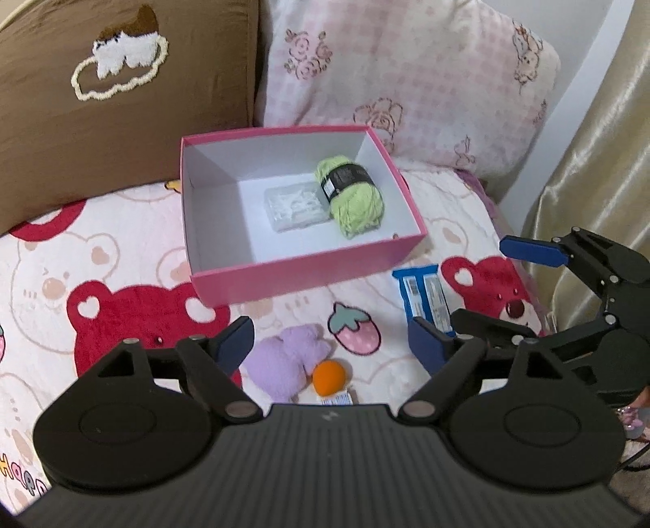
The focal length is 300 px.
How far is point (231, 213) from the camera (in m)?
0.446
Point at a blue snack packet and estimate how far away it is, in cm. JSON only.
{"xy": [425, 299], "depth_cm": 43.5}
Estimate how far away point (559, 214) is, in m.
0.641
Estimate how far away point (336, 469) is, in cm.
4.4
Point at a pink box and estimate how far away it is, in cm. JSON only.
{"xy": [309, 266], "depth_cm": 34.2}
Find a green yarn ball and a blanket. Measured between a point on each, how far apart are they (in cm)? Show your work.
Green yarn ball: at (354, 197), depth ~ 42.8 cm
Blanket: at (102, 284), depth ~ 34.1 cm
Gap across the image ~ 37.9 cm
Depth gap = 42.8 - 34.1 = 8.7 cm
Straight-line distance = sqrt(gap across the image**2 + depth gap**2) = sqrt(37.9**2 + 8.7**2) = 38.9 cm
